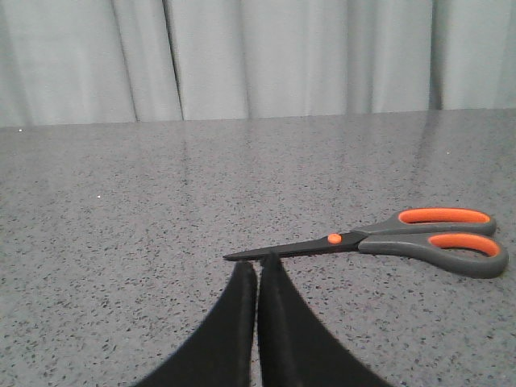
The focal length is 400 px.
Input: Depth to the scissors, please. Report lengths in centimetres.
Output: around 29.9 cm
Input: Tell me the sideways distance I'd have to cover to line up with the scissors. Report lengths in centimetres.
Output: 12.1 cm to the right
